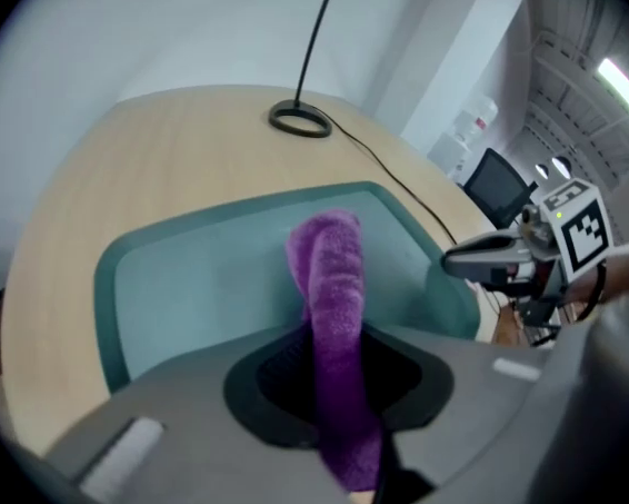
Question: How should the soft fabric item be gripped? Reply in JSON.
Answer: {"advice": "Pinch a fold firmly between the fingers and lift slowly so it doesn't slip or snag."}

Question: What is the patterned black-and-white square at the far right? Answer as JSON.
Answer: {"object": "fiducial marker"}

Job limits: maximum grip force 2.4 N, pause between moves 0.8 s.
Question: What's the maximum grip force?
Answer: The maximum grip force is 2.4 N.

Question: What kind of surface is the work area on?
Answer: A light wooden table

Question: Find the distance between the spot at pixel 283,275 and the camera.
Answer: 13.7 centimetres

